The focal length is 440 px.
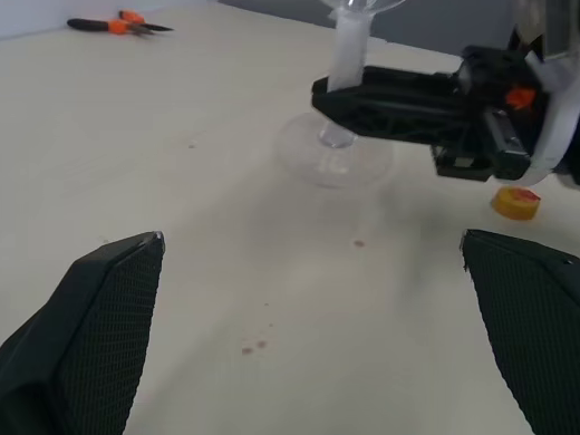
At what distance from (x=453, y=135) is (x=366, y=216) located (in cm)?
10.2

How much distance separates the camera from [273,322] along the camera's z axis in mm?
223

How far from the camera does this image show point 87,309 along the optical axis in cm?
6.6

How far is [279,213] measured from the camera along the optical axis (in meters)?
0.30

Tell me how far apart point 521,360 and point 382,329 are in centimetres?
14.8

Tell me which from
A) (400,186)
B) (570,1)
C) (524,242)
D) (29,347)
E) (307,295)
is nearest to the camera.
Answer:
(29,347)

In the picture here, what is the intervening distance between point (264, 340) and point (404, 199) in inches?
6.52

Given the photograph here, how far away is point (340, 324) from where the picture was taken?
227 mm

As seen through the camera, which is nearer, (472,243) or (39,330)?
(39,330)

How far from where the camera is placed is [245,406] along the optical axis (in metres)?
0.18

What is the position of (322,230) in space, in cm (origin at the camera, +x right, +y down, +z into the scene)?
(2.1, 0.8, 28.8)

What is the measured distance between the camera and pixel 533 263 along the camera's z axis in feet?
0.26

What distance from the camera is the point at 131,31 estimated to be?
0.61m

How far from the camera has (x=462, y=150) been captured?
0.21m

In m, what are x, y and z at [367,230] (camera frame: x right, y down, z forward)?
(0.051, 0.008, 0.293)

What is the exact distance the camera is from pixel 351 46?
20.1 centimetres

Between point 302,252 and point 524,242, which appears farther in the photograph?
point 302,252

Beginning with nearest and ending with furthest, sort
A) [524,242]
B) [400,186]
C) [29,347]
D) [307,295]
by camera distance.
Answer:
[29,347], [524,242], [307,295], [400,186]

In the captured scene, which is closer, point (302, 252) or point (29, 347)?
point (29, 347)

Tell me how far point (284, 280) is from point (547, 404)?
0.18 m

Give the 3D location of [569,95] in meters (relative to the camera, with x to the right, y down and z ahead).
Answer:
(0.122, -0.053, 0.191)

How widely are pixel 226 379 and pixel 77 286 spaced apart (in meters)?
0.14
